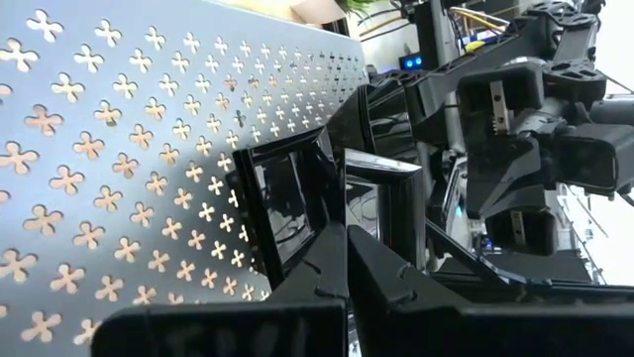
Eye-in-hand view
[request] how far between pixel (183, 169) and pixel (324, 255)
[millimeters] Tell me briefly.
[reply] Straight-line distance, pixel (183, 169) to pixel (324, 255): 73 millimeters.
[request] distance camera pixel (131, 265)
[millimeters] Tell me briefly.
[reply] The z-distance from the camera to pixel (131, 265) is 101 millimeters.
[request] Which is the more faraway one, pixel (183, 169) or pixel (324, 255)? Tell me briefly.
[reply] Of pixel (183, 169) and pixel (324, 255), the camera is farther from pixel (183, 169).
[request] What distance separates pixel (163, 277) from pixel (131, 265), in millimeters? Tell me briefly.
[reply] The vector from pixel (163, 277) to pixel (131, 265) has a length of 13 millimeters.
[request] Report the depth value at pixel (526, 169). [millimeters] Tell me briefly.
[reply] From where the picture was taken, pixel (526, 169) is about 282 millimeters away.
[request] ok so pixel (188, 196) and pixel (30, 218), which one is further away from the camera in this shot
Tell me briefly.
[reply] Between pixel (30, 218) and pixel (188, 196), the one that lies farther from the camera is pixel (188, 196).
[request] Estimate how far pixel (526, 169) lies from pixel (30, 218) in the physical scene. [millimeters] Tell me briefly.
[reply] As the crow flies, pixel (30, 218) to pixel (526, 169) is 327 millimeters.
